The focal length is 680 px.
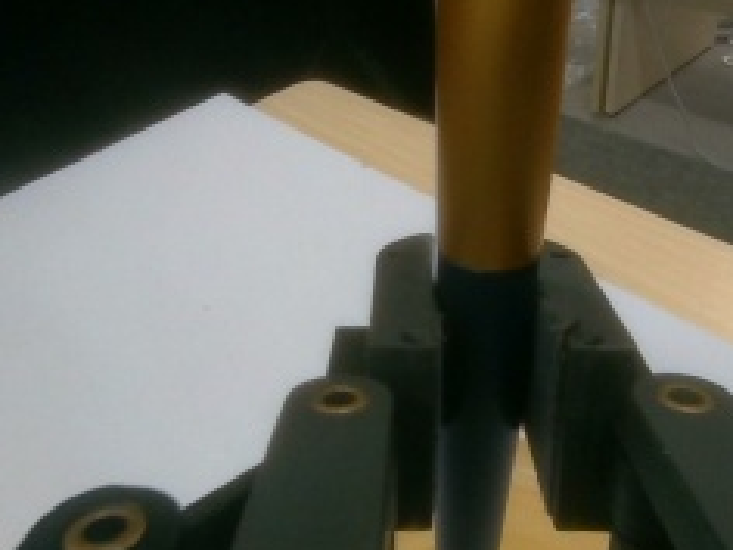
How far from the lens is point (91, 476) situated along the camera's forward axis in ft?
1.08

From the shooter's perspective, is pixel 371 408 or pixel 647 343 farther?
pixel 647 343

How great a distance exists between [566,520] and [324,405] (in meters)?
0.03

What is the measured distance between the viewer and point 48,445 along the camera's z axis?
34.6cm

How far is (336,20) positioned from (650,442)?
1.27m

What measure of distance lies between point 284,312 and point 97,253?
149 mm

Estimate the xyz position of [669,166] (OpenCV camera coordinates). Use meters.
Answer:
(0.726, -0.260, 1.565)

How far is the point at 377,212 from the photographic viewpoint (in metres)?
0.46

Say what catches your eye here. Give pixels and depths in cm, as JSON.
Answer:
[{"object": "brush", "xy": [495, 153], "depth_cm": 7.2}]

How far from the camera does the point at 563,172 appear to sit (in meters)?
1.60

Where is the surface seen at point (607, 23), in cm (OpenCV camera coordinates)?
(58.3, -60.9, 157.3)

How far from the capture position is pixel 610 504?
0.247 ft

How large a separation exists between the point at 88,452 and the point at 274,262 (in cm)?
15.2

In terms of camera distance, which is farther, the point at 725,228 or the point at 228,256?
the point at 725,228

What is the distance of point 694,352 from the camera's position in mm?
336

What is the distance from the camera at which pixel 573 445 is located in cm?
7.5

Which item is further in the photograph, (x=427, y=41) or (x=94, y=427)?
(x=427, y=41)

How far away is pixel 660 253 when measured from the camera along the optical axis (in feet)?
1.38
